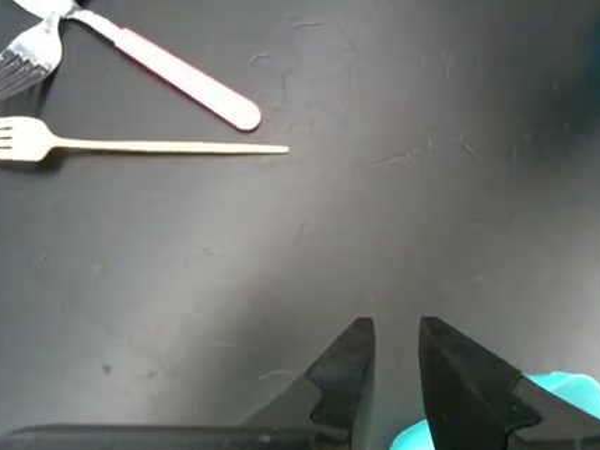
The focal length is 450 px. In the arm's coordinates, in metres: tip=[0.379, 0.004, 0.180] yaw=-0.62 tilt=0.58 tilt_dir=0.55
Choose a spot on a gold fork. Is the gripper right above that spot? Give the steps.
Gold fork: pixel (111, 143)
Spot straight below the gripper: (297, 336)
Gap right in the image ≈ -0.116 m
Gap up in the image ≈ 0.115 m
Image right, in the arm's axes = (cos(yaw), sin(yaw)) = (cos(-0.62), sin(-0.62)) = (0.814, -0.581)
Image up, in the arm's axes = (-sin(yaw), cos(yaw)) = (0.581, 0.814)
Move = gap right · image right + gap up · image up = -0.116 · (0.814, -0.581) + 0.115 · (0.581, 0.814) = (-0.028, 0.161) m
New position = tip + move = (0.379, 0.004) + (-0.028, 0.161) = (0.351, 0.165) m
Distance to move = √((-0.028)² + 0.161²) = 0.163 m
Lined up (within 0.02 m)? 0.163 ≥ 0.02, so no
